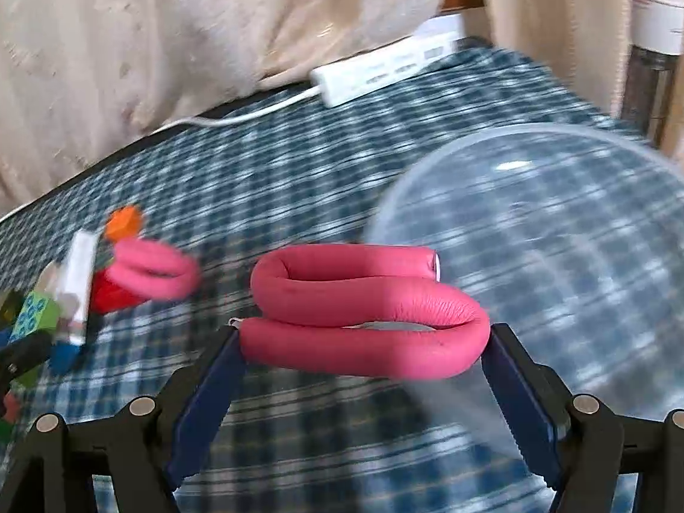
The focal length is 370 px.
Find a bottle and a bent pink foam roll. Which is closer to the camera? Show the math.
Bottle: at (654, 59), depth ≈ 39.5 cm
Bent pink foam roll: at (365, 318), depth ≈ 10.8 cm
Comparison: 10.8 < 39.5
Answer: bent pink foam roll
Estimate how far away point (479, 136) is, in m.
0.251
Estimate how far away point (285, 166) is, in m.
0.337
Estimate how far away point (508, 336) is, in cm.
9.9
